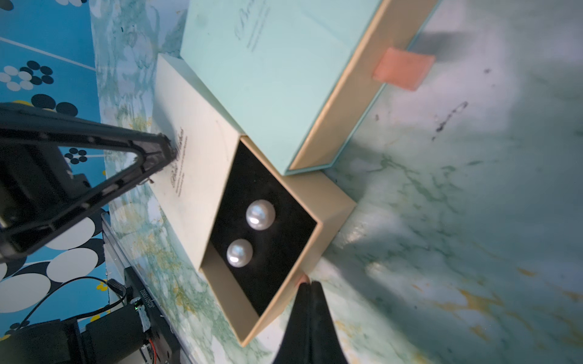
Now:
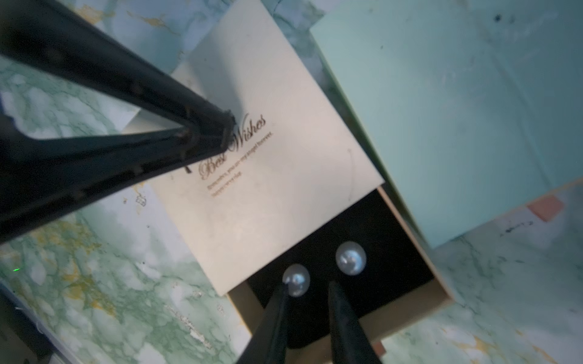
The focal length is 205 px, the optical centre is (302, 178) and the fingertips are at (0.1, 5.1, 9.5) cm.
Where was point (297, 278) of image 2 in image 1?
[237, 250]
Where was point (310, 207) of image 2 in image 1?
[212, 179]
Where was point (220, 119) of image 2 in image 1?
[153, 140]
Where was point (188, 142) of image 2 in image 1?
[139, 162]
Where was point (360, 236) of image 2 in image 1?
[260, 189]
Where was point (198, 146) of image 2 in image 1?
[145, 162]
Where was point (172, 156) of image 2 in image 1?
[134, 173]
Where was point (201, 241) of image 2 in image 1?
[181, 232]
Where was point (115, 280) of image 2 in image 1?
[190, 287]
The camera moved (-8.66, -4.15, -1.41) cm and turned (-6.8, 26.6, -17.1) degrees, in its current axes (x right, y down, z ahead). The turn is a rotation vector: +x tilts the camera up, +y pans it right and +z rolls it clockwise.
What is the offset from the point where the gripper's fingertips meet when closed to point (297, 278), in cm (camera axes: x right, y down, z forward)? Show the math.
In image 1: (237, 250)
Lens distortion: small
Corrected for the turn = (237, 250) rotated by (6.8, -26.6, 17.1) degrees = (86, 198)
Parallax in x = 86 - 297 = -211 px
Pixels from centre = 86 - 302 = -216 px
Depth = (focal length · move right - pixels from centre · move ahead) / parallax = (205 · (-8.66) - (-216) · (-1.41)) / (-211) = (-1775.3 - 304.56) / (-211) = -2079.86 / (-211) = 9.9 cm
Right of the camera ≈ -0.2 cm
Down from the camera ≈ 4.5 cm
From the fingertips = (right, down, depth) - fingertips = (-0.2, 4.5, 9.9) - (0.1, 5.1, 9.5) = (-0.3, -0.6, 0.4) cm
Between the fingers? maybe
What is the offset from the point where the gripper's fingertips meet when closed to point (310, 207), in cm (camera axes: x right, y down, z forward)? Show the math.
In image 1: (212, 179)
Lens distortion: small
Corrected for the turn = (212, 179) rotated by (6.8, -26.6, 17.1) degrees = (64, 92)
Parallax in x = 64 - 310 = -246 px
Pixels from centre = 64 - 302 = -238 px
Depth = (focal length · move right - pixels from centre · move ahead) / parallax = (205 · (-8.66) - (-238) · (-1.41)) / (-246) = (-1775.3 - 335.58) / (-246) = -2110.88 / (-246) = 8.6 cm
Right of the camera = (x - centre x) · depth / focal length = (310 - 302) · 8.6 / 205 = 0.3 cm
Down from the camera = (y - centre y) · depth / focal length = (207 - 178) · 8.6 / 205 = 1.2 cm
From the fingertips = (right, down, depth) - fingertips = (0.3, 1.2, 8.6) - (0.1, 5.1, 9.5) = (0.2, -3.9, -0.9) cm
Between the fingers? no
